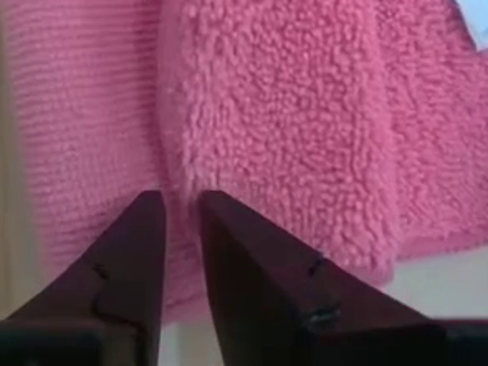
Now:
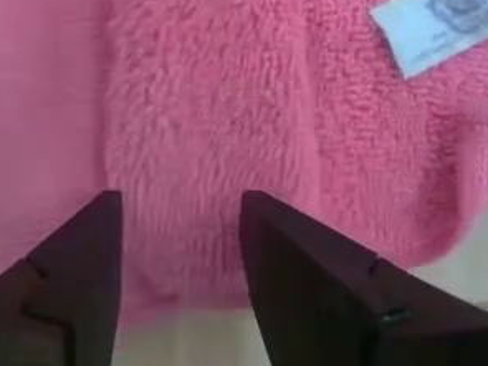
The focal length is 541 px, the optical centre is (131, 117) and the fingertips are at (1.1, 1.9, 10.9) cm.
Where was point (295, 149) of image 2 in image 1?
[364, 126]
